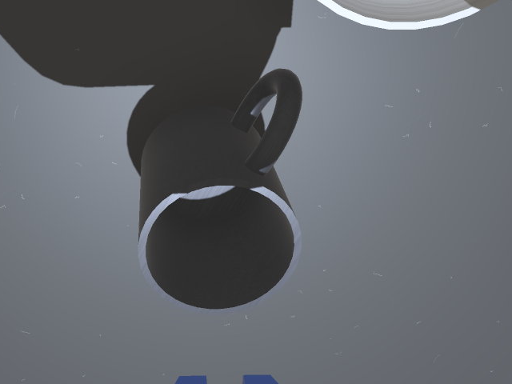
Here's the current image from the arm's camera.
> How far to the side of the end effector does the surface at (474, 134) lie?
That's 14.5 centimetres to the right.
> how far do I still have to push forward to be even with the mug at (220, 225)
Roughly 15.5 centimetres ahead of the tips.
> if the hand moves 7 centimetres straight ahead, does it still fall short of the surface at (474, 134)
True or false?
true
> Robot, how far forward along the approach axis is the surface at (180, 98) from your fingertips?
The surface at (180, 98): 16.9 centimetres.
